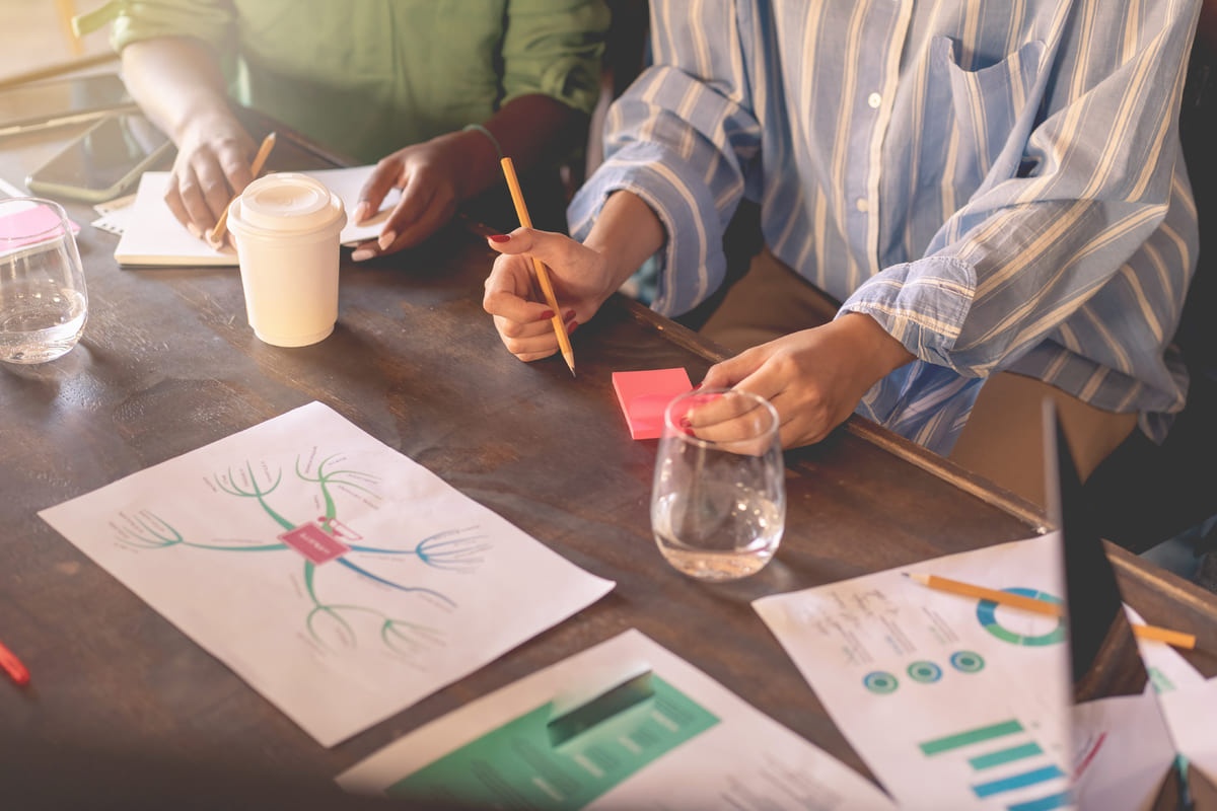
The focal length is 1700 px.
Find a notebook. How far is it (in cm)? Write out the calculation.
Pixel: (190, 250)
Edges: (108, 229), (400, 197)
Size in pixels = √((400 - 108)² + (229 - 197)²) = 294 px
Real size ≈ 23.5 cm
Depth = focal length · real size / size in pixels = 1700 · 23.5 / 294 = 135.9 cm
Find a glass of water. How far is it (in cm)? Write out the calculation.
Pixel: (719, 484)
Edges: (717, 579), (719, 389)
Size in pixels = √((719 - 717)² + (579 - 389)²) = 190 px
Real size ≈ 11.3 cm
Depth = focal length · real size / size in pixels = 1700 · 11.3 / 190 = 101.1 cm
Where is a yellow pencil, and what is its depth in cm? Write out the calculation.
Pixel: (1042, 608)
Edges: (908, 574), (1195, 642)
Size in pixels = √((1195 - 908)² + (642 - 574)²) = 295 px
Real size ≈ 17.5 cm
Depth = focal length · real size / size in pixels = 1700 · 17.5 / 295 = 100.8 cm
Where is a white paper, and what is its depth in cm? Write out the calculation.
Pixel: (321, 592)
Edges: (44, 510), (598, 597)
Size in pixels = √((598 - 44)² + (597 - 510)²) = 561 px
Real size ≈ 33.3 cm
Depth = focal length · real size / size in pixels = 1700 · 33.3 / 561 = 100.9 cm
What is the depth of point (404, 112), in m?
1.809
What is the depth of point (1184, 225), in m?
1.432
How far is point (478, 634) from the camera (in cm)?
96.7
